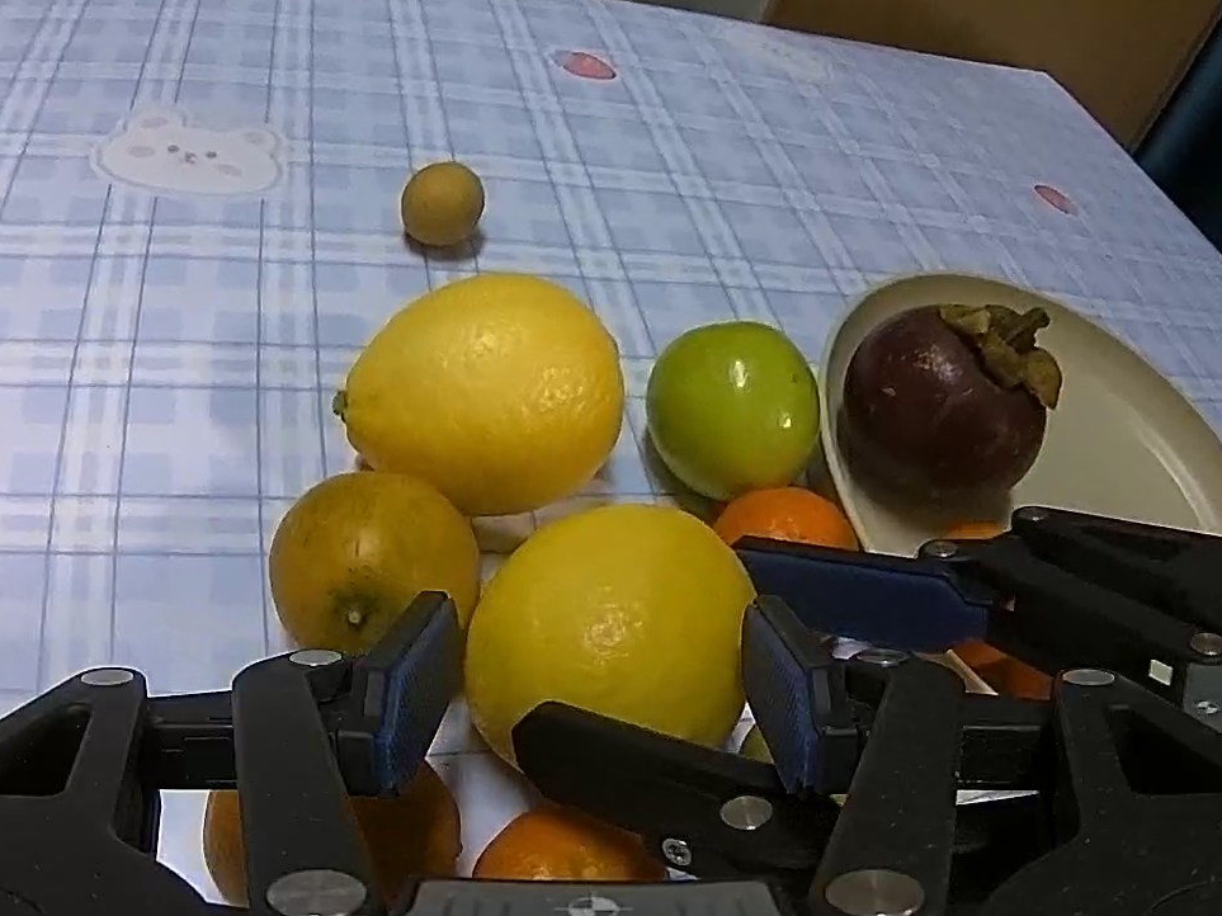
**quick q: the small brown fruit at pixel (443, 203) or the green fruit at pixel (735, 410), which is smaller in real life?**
small brown fruit

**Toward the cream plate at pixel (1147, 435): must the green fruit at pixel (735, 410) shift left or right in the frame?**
right

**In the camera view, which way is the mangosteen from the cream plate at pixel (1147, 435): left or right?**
left

